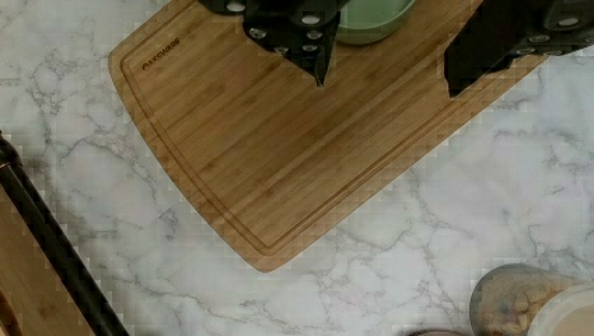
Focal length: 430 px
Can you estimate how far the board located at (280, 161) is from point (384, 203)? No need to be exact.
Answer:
about 11 centimetres
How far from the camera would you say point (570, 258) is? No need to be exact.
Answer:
about 42 centimetres
